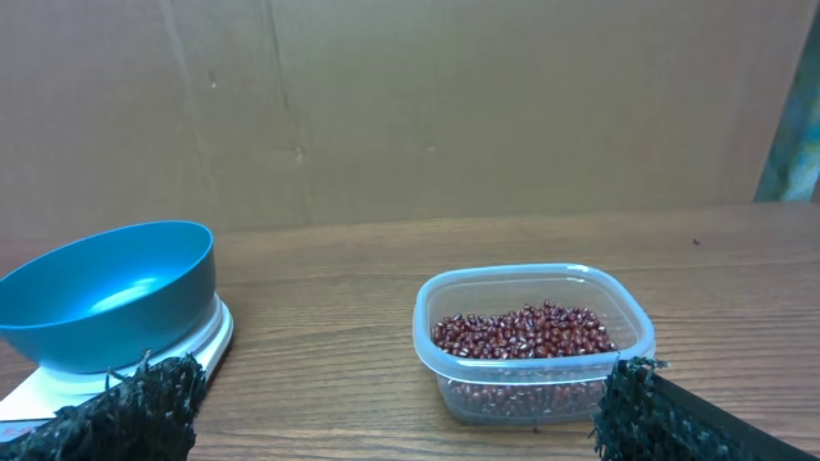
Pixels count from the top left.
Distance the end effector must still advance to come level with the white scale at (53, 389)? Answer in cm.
17.0cm
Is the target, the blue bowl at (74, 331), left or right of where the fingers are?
left
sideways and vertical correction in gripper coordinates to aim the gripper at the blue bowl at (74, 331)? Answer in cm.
left by 22.9cm / down by 11.1cm
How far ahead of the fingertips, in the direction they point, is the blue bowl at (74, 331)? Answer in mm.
155mm
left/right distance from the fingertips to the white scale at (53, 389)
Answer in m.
left by 0.281m
